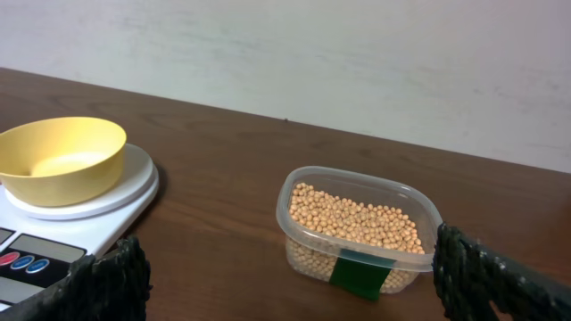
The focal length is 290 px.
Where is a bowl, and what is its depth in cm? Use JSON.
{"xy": [60, 152], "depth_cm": 32.7}
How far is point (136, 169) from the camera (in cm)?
34.2
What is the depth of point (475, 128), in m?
0.569
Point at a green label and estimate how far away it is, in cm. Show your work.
Location: (358, 276)
Edges: (335, 263), (384, 281)
Size in pixels = sqrt((384 - 335)**2 + (281 - 263)**2) = 52 px
Actual size ~ 4.7 cm
Depth = focal length * actual size / size in pixels = 290 * 4.7 / 52 = 26.2 cm
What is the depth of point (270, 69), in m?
0.576
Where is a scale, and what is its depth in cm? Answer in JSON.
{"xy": [50, 235], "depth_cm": 26.5}
